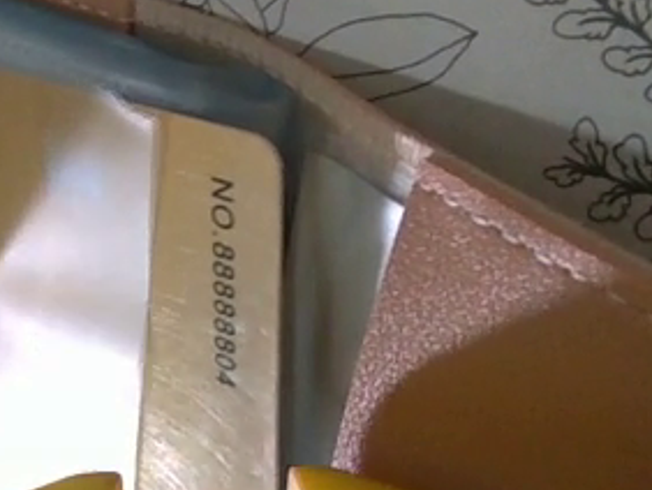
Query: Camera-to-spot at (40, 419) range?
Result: Approx. 12.6 cm.
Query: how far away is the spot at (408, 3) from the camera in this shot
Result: Approx. 8.6 cm.
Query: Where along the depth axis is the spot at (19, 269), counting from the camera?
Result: Approx. 11.5 cm.
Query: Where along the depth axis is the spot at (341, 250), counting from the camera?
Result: Approx. 9.3 cm.
